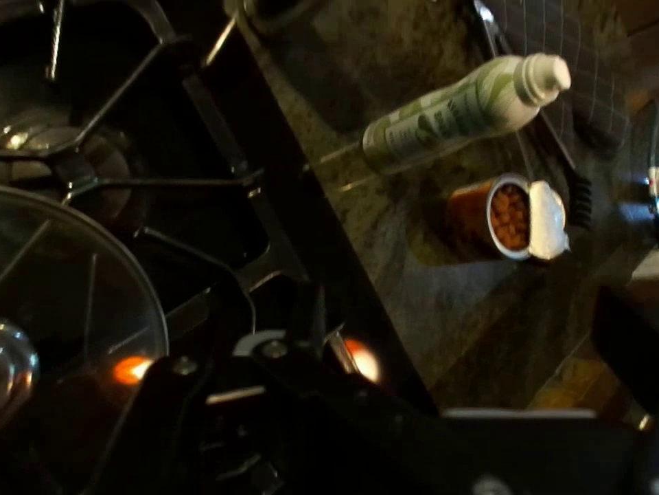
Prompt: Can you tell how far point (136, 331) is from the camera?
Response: 31 centimetres

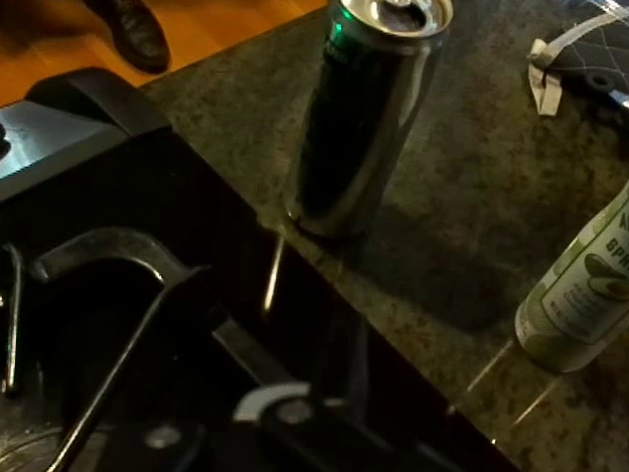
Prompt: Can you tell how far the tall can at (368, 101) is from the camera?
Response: 35 centimetres

